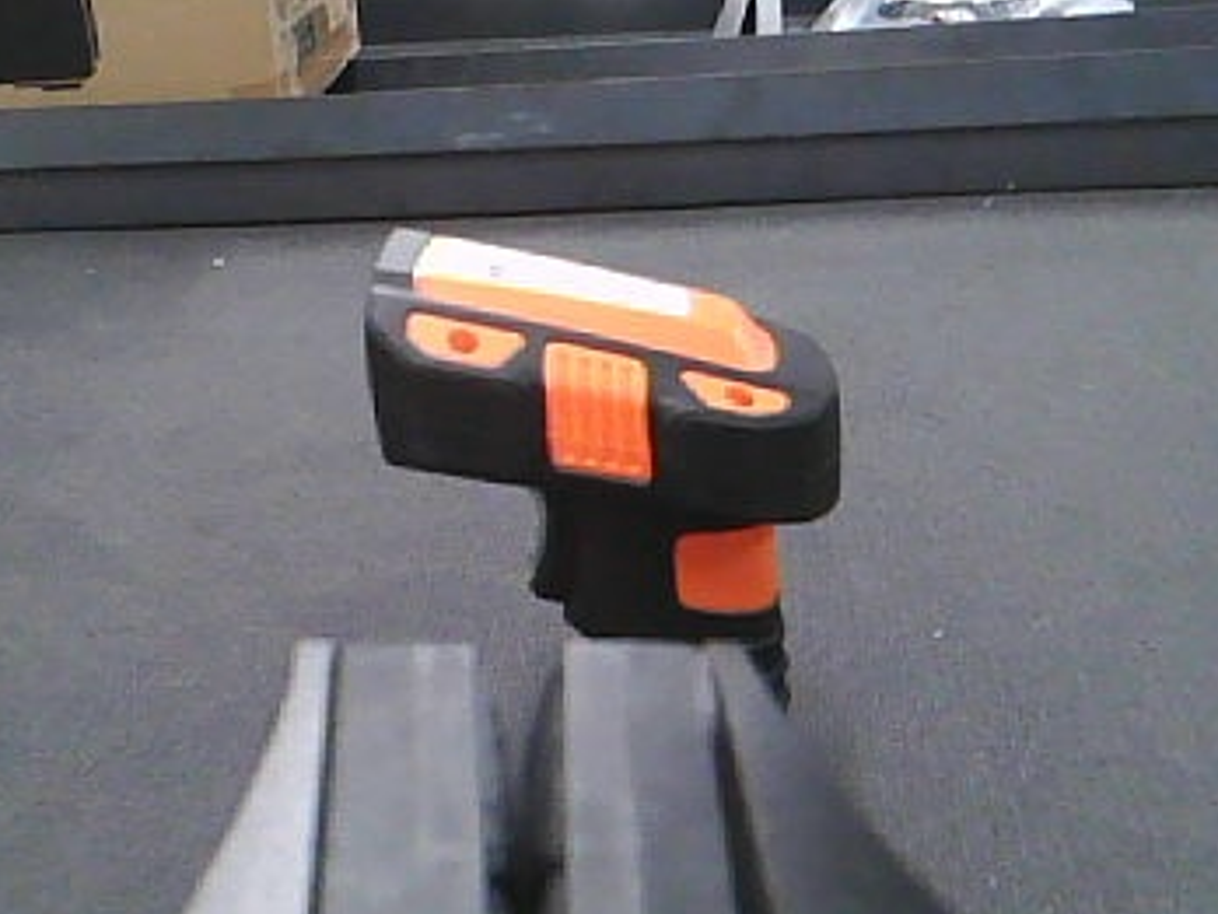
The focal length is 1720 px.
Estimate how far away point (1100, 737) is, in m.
0.49
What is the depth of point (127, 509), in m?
0.69
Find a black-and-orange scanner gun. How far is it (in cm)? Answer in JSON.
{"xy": [670, 418], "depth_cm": 34.5}
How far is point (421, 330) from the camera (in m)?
0.35
